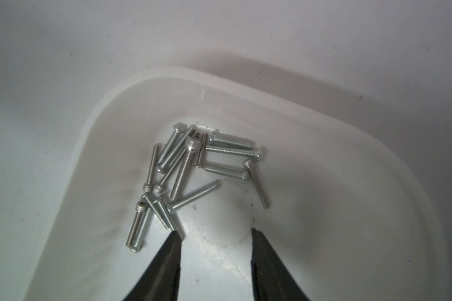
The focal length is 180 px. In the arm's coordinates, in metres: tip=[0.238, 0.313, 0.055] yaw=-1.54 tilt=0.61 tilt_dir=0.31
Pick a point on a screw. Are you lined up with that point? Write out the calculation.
Screw: at (249, 164)
Spot straight below the gripper: (223, 216)
Offset right in the picture ≈ 0.021 m
Offset up in the picture ≈ 0.037 m
Picture right, in the arm's axes = (cos(yaw), sin(yaw)) = (cos(-1.54), sin(-1.54)) = (0.031, -1.000)
Picture up, in the arm's axes = (-sin(yaw), cos(yaw)) = (1.000, 0.031)
Move = offset right · picture right + offset up · picture up = 0.021 · (0.031, -1.000) + 0.037 · (1.000, 0.031) = (0.038, -0.020) m
Target = tip + move = (0.238, 0.313) + (0.038, -0.020) = (0.276, 0.293) m
Length of the move = √(0.038² + (-0.020)²) = 0.043 m
Lined up (within 0.02 m)? 0.043 ≥ 0.02, so no
